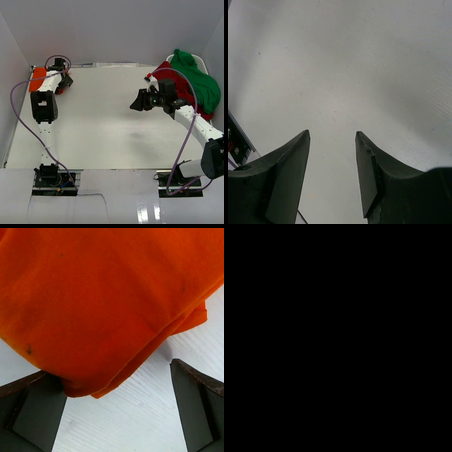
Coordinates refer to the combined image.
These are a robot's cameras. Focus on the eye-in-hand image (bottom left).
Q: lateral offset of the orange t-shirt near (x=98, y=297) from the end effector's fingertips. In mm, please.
Around 13 millimeters to the left.
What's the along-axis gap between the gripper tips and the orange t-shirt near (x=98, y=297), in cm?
The orange t-shirt near (x=98, y=297): 1.2 centimeters.
